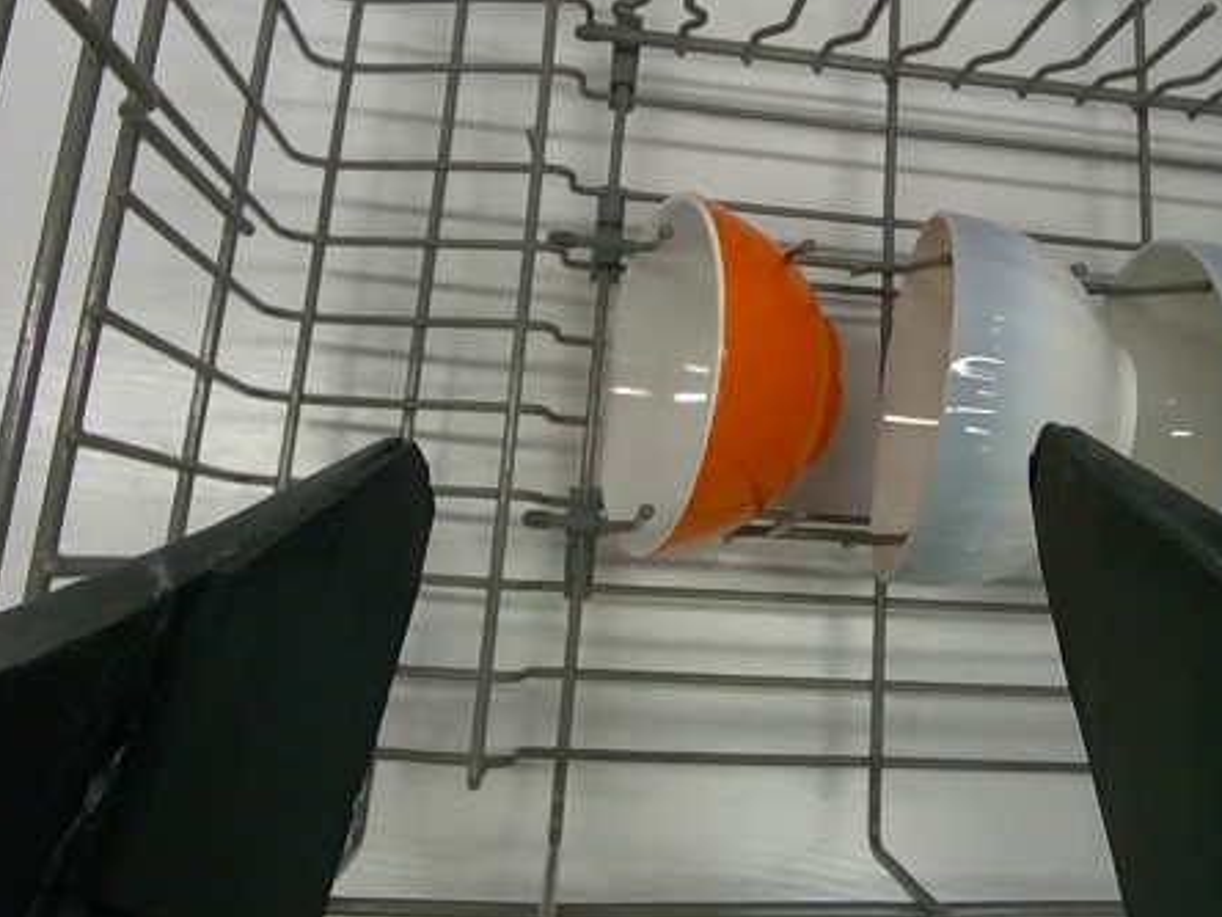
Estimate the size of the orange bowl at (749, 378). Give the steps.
True size ≈ 9.7 cm
Edges: (713, 539), (728, 211)
Apparent size = sqrt((728 - 713)^2 + (539 - 211)^2) = 328 px
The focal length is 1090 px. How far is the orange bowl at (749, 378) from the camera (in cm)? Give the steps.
Depth = focal length * true size / apparent size = 1090 * 9.7 / 328 = 32.2 cm
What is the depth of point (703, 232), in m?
0.351
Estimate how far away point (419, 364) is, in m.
0.387
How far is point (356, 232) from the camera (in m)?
0.399
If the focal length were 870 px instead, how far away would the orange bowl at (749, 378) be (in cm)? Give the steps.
Depth = focal length * true size / apparent size = 870 * 9.7 / 328 = 25.7 cm
